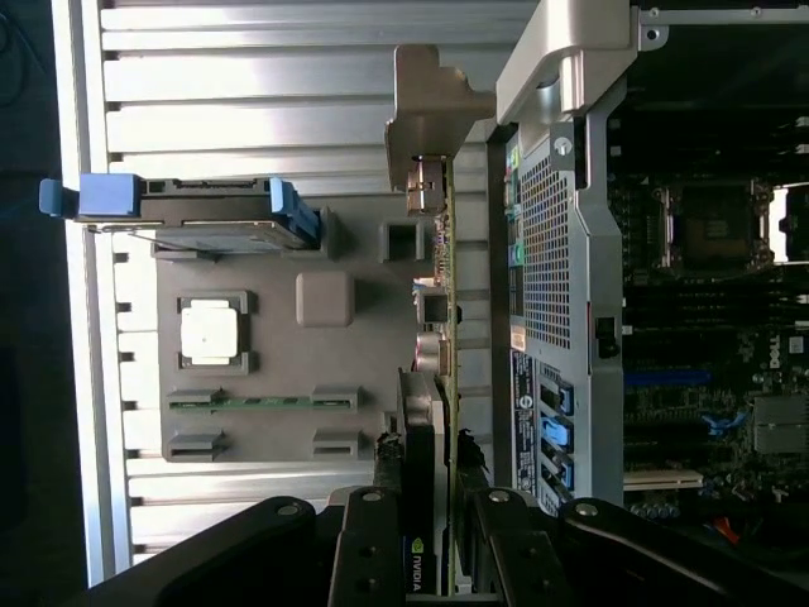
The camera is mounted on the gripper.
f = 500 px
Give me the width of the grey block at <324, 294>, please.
1.2 in
